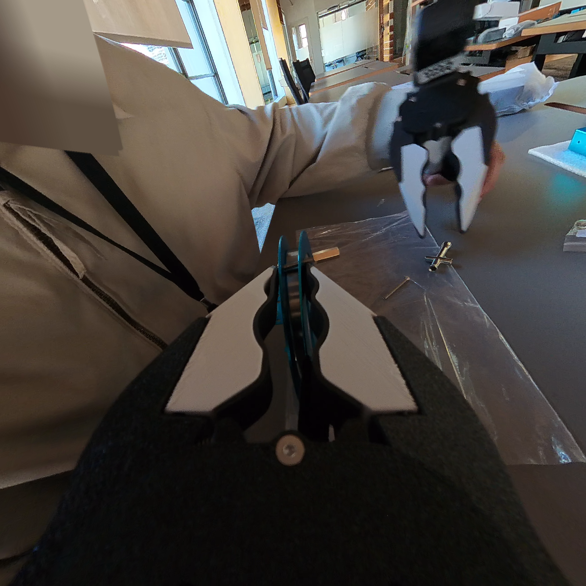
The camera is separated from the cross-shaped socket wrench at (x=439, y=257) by 10.5 inches.
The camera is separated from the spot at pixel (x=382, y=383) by 2.7 inches.
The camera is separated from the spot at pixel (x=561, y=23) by 53.3 inches.
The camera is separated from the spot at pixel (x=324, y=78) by 123.5 inches.
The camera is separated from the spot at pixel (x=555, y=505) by 4.9 inches.
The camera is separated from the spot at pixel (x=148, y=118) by 11.2 inches.
